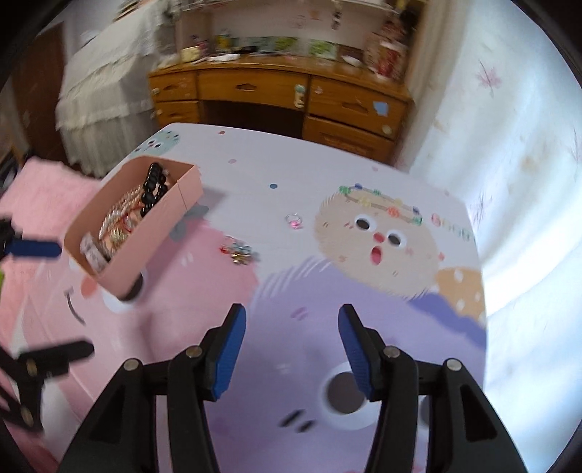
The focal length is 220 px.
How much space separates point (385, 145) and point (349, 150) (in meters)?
0.143

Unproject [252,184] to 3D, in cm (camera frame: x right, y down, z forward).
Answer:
(-5.3, -9.0, 29.0)

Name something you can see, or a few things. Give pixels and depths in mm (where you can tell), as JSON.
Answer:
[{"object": "black bead bracelet", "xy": [152, 189]}, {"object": "small ring", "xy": [294, 220]}, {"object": "cartoon-print cloth", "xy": [327, 284], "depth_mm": 217}, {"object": "curtain", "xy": [509, 181]}, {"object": "pink open box", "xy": [156, 233], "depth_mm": 213}, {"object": "wooden dresser", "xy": [284, 95], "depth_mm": 656}]

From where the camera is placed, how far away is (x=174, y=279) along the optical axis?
0.205 m

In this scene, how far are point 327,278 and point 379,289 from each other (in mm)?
57

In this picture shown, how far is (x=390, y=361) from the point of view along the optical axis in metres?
0.068

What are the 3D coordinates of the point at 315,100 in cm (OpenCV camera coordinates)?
(8.0, -51.8, 64.2)

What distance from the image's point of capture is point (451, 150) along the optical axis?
1.055ft

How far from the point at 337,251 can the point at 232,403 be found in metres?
0.183

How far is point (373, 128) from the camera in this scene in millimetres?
652

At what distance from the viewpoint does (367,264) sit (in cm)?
23.4

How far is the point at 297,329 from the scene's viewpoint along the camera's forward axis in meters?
0.190

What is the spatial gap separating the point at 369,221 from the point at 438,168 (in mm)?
261

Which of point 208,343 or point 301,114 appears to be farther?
point 301,114

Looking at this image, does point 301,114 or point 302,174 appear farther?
point 301,114

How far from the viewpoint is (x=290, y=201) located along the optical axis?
27.6 cm

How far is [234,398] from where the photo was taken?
0.151 meters

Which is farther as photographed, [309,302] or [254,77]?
[254,77]
